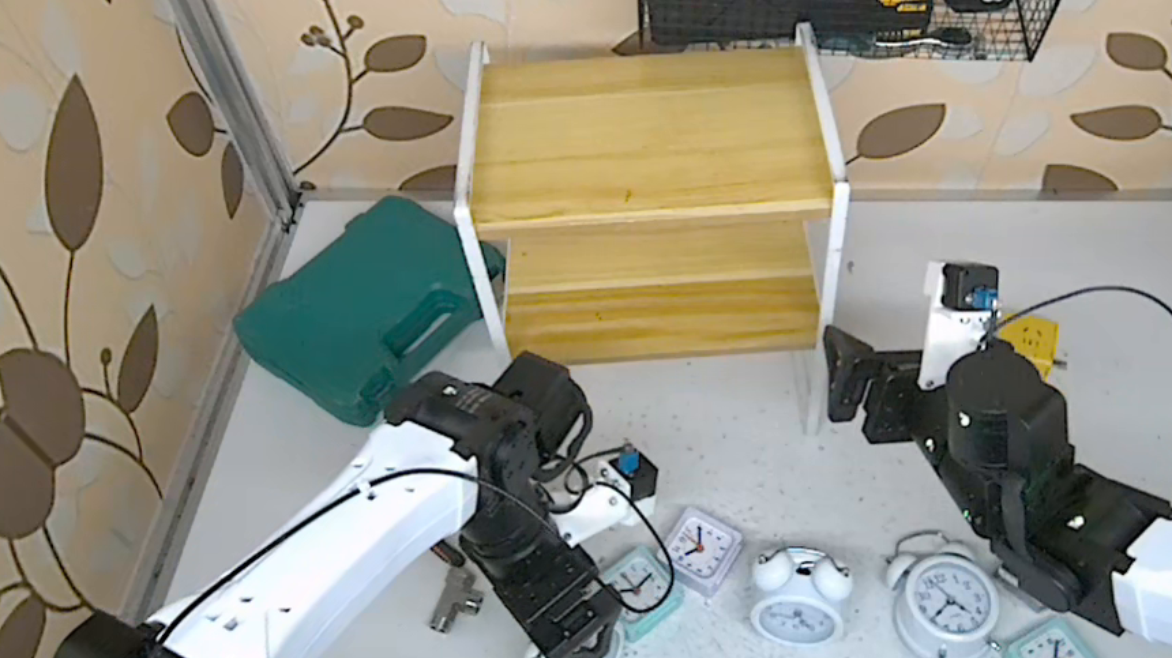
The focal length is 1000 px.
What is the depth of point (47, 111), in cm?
84.4
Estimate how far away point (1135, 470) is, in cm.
63.4
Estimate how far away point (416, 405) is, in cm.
59.7
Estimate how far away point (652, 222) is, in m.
0.759
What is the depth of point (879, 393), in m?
0.711
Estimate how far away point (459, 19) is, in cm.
107.5
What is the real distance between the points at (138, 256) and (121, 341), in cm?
8.5
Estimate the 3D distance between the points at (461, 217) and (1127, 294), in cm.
46.8
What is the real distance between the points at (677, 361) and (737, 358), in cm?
5.4
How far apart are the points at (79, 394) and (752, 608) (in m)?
0.622
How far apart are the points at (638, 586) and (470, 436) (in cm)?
36.6
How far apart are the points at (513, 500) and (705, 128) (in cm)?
34.3
